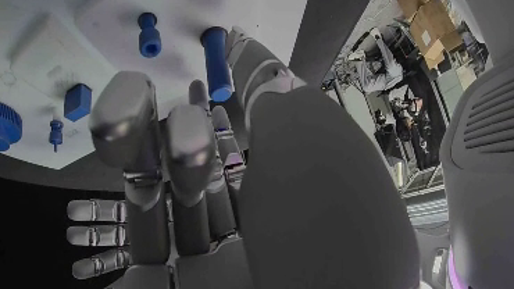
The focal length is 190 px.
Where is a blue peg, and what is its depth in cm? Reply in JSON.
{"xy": [149, 35], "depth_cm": 8.6}
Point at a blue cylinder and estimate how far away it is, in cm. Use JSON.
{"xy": [218, 63], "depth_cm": 11.9}
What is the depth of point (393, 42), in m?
2.284
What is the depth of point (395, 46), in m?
2.272
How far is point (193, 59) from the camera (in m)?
0.147
